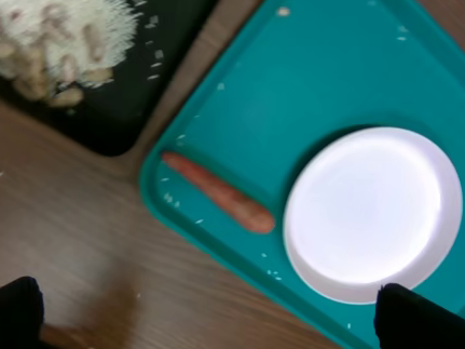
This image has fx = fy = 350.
The move that takes the tool tip to the teal tray located at (330, 69), in its own frame, is 0.113 meters to the right, 0.014 meters up and 0.270 meters forward.
If you compare the white plate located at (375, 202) and the black tray located at (105, 123), the one nearest the gripper jaws is the black tray.
The gap between the jaw tips and the orange carrot stick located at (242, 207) is about 0.230 meters.
